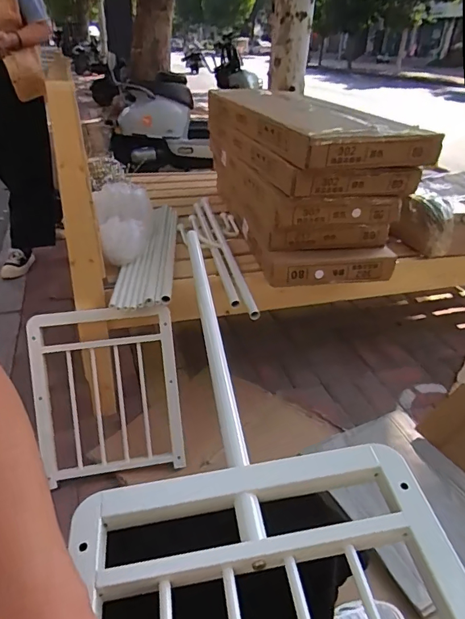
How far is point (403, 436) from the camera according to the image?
3.936ft

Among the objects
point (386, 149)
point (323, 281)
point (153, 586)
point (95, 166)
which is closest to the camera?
point (153, 586)

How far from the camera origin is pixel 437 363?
5.377 feet

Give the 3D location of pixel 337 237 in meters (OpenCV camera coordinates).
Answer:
(0.306, -0.211, 1.267)

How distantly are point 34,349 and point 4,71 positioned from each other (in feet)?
4.307

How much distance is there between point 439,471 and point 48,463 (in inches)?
39.23

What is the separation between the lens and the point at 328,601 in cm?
63.2

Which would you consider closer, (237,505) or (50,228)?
(237,505)

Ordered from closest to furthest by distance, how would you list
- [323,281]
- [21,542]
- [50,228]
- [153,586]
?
[21,542] < [153,586] < [323,281] < [50,228]

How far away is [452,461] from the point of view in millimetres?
1138

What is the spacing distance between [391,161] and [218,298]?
588 millimetres

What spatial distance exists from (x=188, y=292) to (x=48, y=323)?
1.230ft

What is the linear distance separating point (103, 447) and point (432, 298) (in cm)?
166.2

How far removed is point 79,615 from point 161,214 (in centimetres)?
151.0

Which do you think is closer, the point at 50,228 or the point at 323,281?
the point at 323,281

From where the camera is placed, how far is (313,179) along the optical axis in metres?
1.078

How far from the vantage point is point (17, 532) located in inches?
14.14

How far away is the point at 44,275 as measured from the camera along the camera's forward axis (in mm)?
2082

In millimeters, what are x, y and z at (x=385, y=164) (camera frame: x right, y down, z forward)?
(384, -364, 1097)

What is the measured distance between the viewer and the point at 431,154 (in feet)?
3.640

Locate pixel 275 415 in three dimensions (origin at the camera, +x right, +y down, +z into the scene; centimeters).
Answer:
(13.4, 33.2, 136.5)

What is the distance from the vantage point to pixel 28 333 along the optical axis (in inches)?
43.07

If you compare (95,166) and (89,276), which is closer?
(89,276)
